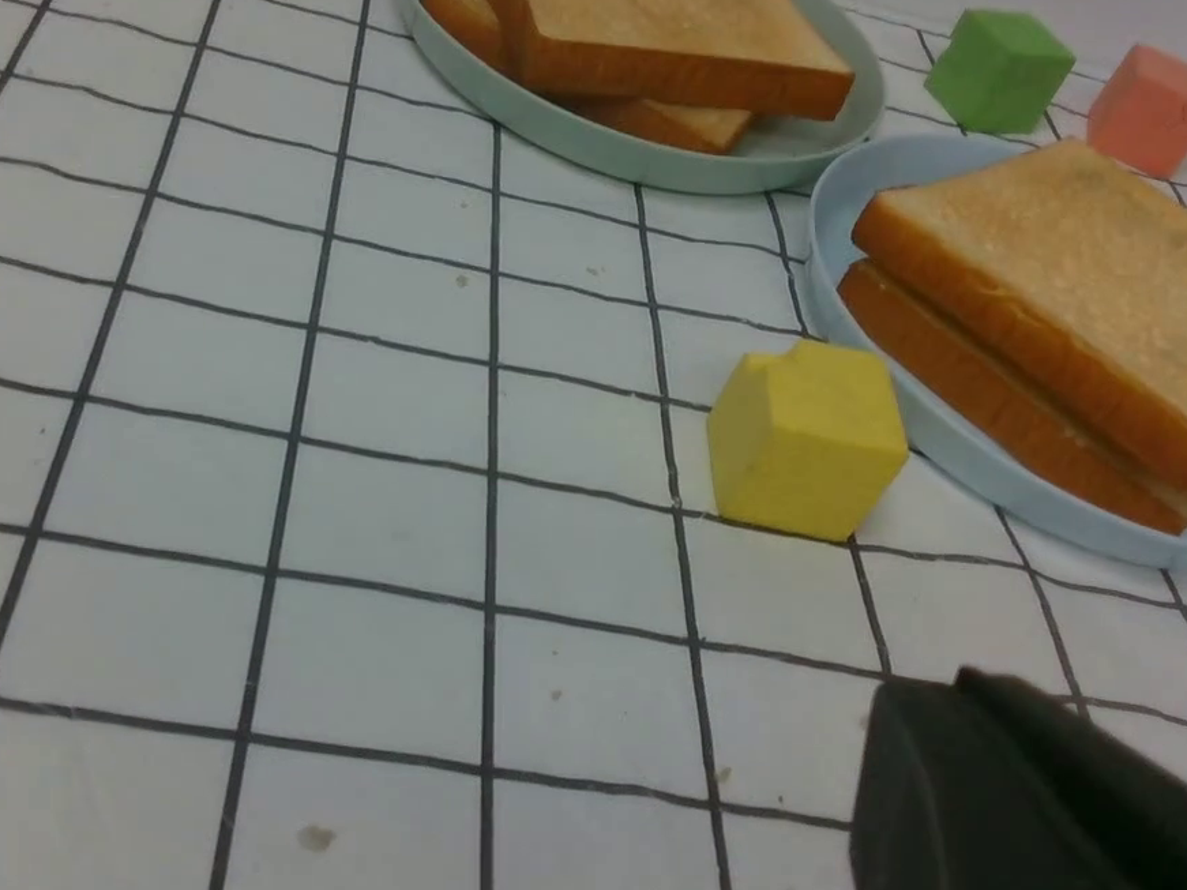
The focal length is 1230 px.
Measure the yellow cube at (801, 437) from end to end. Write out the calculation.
Real size: about 5.3 cm
Edges: (707, 417), (907, 460)
Apparent size = sqrt((907 - 707)^2 + (460 - 417)^2) = 205 px
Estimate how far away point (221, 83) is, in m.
0.378
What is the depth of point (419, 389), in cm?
30.8
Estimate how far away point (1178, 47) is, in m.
0.570
